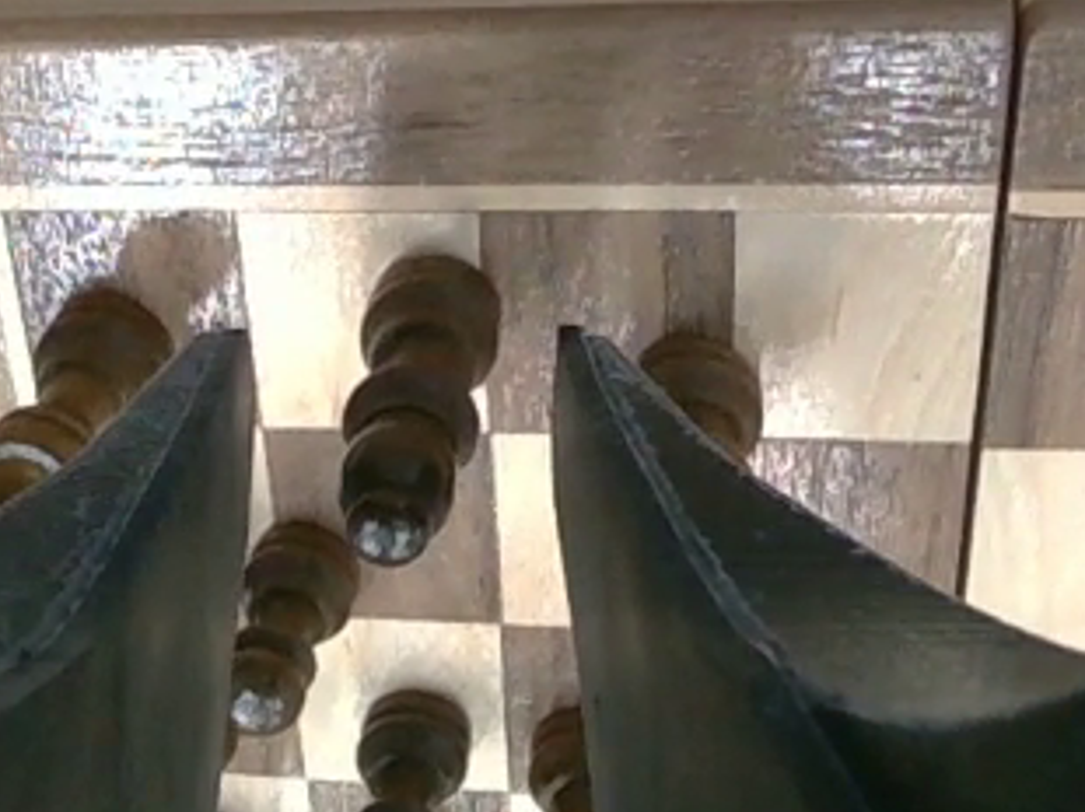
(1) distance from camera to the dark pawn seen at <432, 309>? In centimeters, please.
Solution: The dark pawn seen at <432, 309> sits about 17.2 centimeters away.
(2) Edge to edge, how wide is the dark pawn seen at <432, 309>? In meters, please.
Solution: It's about 0.014 meters across.
